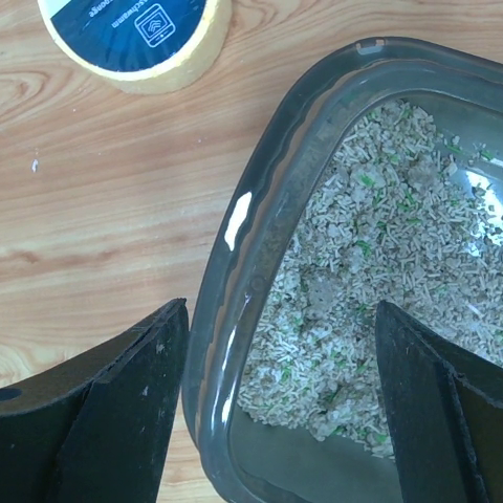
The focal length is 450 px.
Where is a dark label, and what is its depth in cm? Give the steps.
Position in the image: (124, 34)
Opposite edges: (61, 36), (190, 36)
Size in the image = 190 − 61 = 129 px
Actual size ≈ 7.4 cm
Distance from the camera = focal length × actual size / size in the image = 450 × 7.4 / 129 = 25.8 cm
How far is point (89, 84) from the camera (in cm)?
29.4
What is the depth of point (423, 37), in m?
0.275
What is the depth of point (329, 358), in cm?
29.2
